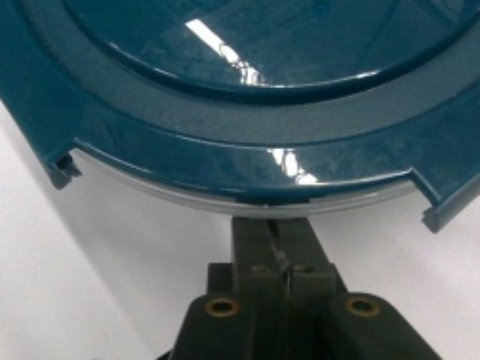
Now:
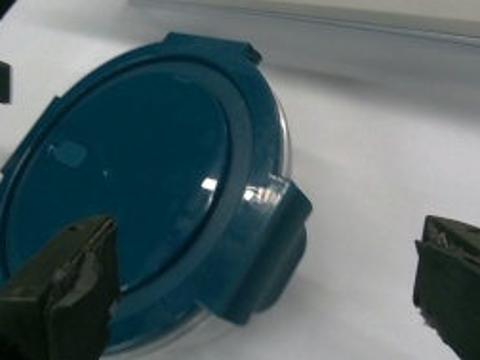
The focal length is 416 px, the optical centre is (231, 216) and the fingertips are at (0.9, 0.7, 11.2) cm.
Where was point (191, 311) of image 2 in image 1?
[388, 181]
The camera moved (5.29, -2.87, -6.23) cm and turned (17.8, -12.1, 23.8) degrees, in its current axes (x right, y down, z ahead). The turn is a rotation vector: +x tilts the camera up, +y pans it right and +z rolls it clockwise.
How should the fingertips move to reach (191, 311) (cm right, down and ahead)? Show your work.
In image 1: (388, 181)
Lens distortion: small
With the camera's turn undone = (388, 181) rotated by (-17.8, 12.1, -23.8) degrees = (492, 224)
Shift in x = 492 - 191 = 301 px
Pixels from centre = 492 - 231 = 261 px
Depth = (focal length * move right - pixels from centre * move ahead) / shift = (416 * 5.29 - 261 * (-6.23)) / 301 = (2200.64 - (-1626.03)) / 301 = 3826.67 / 301 = 12.7 cm
Right of the camera = (x - centre x) * depth / focal length = (191 - 231) * 12.7 / 416 = -1.2 cm
Down from the camera = (y - centre y) * depth / focal length = (311 - 216) * 12.7 / 416 = 2.9 cm
Offset = (right, down, depth) - fingertips = (-1.2, 2.9, 12.7) - (0.9, 0.7, 11.2) = (-2.1, 2.2, 1.5) cm
Would the fingertips close on that exact spot? no
